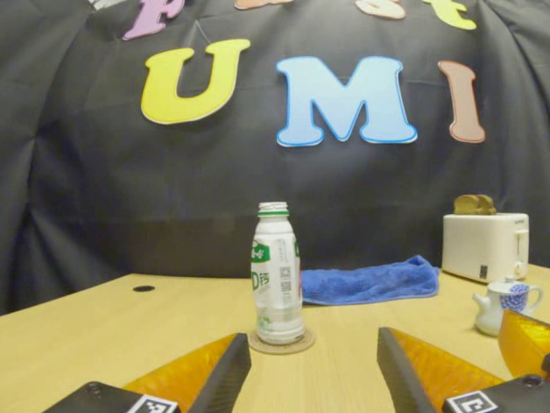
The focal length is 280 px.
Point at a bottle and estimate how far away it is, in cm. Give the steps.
Location: (275, 256)
Edges: (251, 275), (299, 271)
Size in pixels = sqrt((299 - 251)**2 + (275 - 271)**2) = 48 px
Real size ~ 6.3 cm
Distance from the camera = focal length * real size / size in pixels = 280 * 6.3 / 48 = 36.8 cm
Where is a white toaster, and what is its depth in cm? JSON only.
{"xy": [485, 250], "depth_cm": 55.2}
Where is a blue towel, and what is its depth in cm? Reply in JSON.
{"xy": [399, 281], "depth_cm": 58.0}
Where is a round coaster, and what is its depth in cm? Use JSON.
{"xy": [302, 344], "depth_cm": 36.3}
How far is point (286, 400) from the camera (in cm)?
23.5
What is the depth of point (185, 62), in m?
0.71
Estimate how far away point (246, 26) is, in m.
0.71
